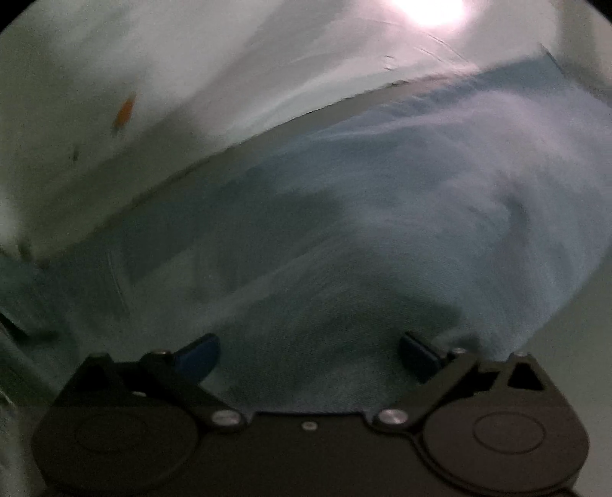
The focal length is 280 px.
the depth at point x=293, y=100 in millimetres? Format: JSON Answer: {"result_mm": 482}
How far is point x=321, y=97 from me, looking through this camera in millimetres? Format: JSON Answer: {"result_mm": 483}
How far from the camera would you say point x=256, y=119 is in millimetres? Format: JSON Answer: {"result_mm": 494}
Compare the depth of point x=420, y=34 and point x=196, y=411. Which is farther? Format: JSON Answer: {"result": "point x=420, y=34"}
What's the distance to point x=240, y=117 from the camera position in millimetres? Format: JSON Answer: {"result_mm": 487}
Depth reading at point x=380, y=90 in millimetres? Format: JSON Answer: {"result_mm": 449}
